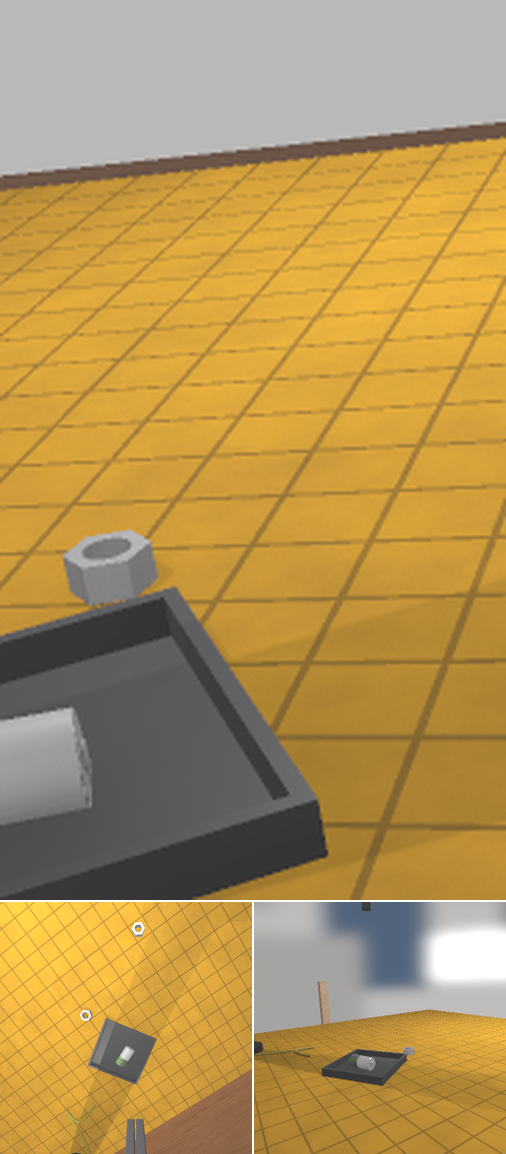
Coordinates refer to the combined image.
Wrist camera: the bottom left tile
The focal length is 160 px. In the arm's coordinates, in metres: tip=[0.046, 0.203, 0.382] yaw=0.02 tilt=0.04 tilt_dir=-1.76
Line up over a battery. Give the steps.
Battery: at (125, 1056)
Where the gripper would land: (135, 1045)
Error right in the picture: about -0.025 m
Error up in the picture: about -0.022 m
Picture right, in the arm's axes = (cos(yaw), sin(yaw)) = (cos(0.02), sin(0.02)) = (1.000, 0.020)
Picture up, in the arm's axes = (-sin(yaw), cos(yaw)) = (-0.020, 1.000)
Move = error right * picture right + error up * picture up = -0.025 * (1.000, 0.020) + (-0.022) * (-0.020, 1.000) = (-0.025, -0.022) m
Goal = tip + move = (0.046, 0.203) + (-0.025, -0.022) = (0.021, 0.181) m
Length of the move = sqrt((-0.025)^2 + (-0.022)^2) = 0.033 m
Lined up already (within 0.02 m)? 0.033 >= 0.02, so no
